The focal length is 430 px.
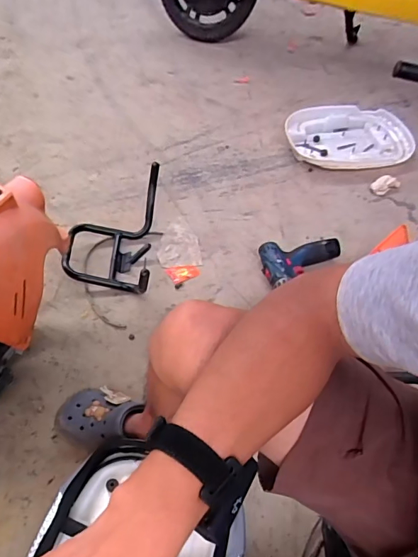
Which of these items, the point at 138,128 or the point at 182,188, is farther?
the point at 138,128

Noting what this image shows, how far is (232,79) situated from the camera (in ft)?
5.036

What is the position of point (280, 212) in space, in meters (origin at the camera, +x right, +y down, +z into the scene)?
(0.176, -0.147, 1.140)

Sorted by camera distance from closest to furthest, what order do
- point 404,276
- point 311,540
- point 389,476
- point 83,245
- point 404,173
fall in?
point 404,276, point 389,476, point 311,540, point 83,245, point 404,173

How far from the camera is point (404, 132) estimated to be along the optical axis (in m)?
1.367

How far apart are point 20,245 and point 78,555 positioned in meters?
0.448

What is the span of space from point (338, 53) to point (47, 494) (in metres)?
1.743

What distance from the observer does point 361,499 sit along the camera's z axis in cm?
35.6

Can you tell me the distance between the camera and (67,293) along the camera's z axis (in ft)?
3.065

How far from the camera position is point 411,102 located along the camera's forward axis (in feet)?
5.044

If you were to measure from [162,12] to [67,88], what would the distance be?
1.843 feet

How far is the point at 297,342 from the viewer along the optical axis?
0.296 m

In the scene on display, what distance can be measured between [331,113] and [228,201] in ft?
1.541

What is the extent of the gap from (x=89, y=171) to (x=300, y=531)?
1.021m

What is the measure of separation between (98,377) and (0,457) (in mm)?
226

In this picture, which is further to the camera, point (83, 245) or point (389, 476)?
point (83, 245)

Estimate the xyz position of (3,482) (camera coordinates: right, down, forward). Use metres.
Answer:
(-0.354, 0.352, 0.656)

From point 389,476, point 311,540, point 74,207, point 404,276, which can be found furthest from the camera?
point 74,207

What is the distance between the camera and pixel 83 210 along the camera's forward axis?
1118 millimetres

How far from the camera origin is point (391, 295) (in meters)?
0.278

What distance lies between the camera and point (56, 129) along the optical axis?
4.301ft

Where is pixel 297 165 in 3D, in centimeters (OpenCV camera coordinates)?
(23.8, -28.7, 126.9)

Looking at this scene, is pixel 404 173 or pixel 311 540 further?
pixel 404 173
